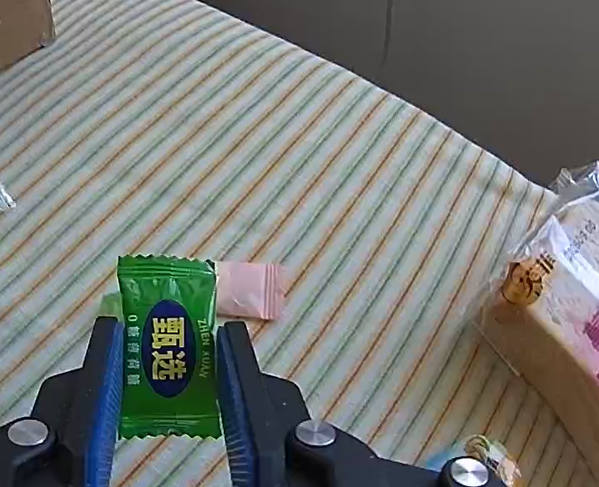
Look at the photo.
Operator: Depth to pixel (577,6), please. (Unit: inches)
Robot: Roughly 17.1 inches.
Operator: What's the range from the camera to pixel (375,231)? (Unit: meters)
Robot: Depth: 0.215 meters.
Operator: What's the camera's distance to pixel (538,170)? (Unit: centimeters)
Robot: Somewhere near 59.1 centimeters.
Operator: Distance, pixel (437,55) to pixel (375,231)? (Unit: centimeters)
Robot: They're about 43.2 centimeters apart.
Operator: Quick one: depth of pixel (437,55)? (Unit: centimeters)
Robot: It's 56.6 centimeters away.
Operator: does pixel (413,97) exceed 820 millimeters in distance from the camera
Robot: no
